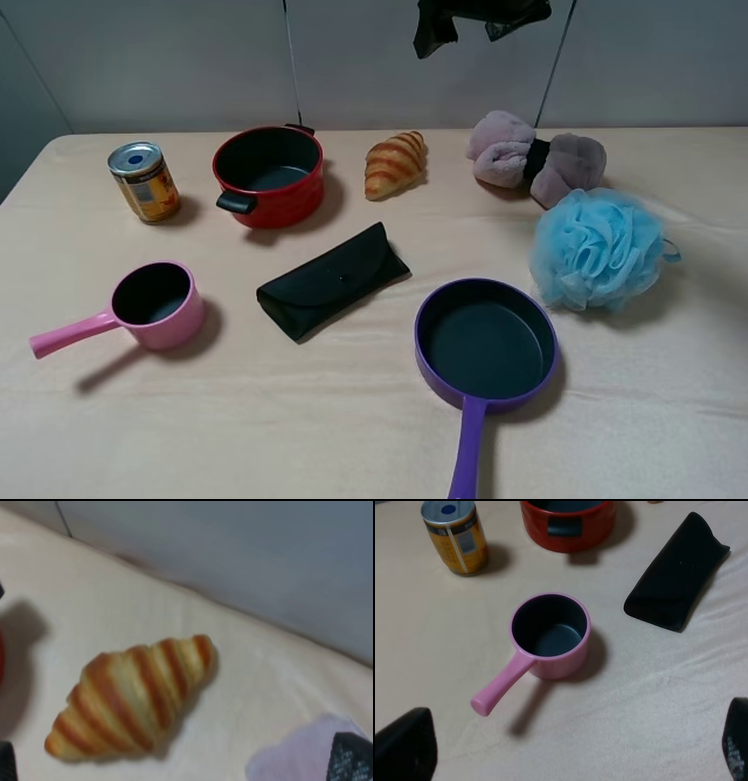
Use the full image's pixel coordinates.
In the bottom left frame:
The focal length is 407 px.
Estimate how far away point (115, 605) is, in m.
0.37
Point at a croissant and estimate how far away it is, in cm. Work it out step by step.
Position in the image: (135, 699)
Edge pixels: (85, 666), (173, 725)
Size in pixels = √((173 - 85)² + (725 - 666)²) = 106 px
Physical size ≈ 8.3 cm
Depth = focal length × physical size / size in pixels = 407 × 8.3 / 106 = 31.9 cm
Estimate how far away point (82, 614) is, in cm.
36.7
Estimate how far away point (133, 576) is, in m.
0.38
